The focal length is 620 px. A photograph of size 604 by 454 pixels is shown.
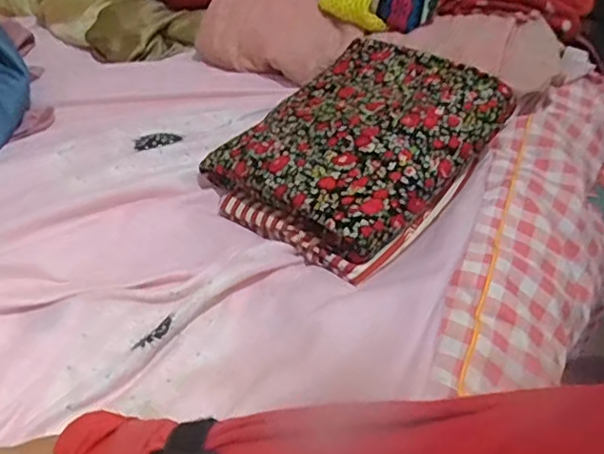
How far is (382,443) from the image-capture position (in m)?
0.265

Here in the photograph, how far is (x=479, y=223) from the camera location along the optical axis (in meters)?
0.559

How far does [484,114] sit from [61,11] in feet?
2.307

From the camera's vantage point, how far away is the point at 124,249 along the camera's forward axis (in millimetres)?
554

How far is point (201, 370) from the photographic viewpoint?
17.37 inches

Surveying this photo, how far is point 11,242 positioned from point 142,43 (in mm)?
408

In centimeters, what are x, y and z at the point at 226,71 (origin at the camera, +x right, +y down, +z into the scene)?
(-10.0, -20.6, 82.4)

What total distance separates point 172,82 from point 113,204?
26.0 centimetres

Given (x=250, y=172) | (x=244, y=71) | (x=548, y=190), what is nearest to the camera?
(x=250, y=172)

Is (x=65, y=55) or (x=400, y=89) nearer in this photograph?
(x=400, y=89)

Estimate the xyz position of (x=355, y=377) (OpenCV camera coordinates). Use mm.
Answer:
(36, 100, 414)

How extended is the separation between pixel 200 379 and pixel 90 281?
5.99 inches

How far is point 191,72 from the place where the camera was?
81.5 centimetres

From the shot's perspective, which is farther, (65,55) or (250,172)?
(65,55)

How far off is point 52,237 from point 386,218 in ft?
0.978

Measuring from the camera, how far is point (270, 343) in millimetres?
453

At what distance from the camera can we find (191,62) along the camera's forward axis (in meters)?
0.841

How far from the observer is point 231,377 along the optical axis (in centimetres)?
43.4

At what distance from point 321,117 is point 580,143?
30.7cm

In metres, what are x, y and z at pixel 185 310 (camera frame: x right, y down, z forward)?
(-0.088, 0.063, 0.467)

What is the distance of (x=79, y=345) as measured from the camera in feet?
1.568

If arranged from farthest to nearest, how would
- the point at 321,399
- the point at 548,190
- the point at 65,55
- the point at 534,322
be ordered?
the point at 65,55
the point at 548,190
the point at 534,322
the point at 321,399

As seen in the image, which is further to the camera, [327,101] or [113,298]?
[327,101]
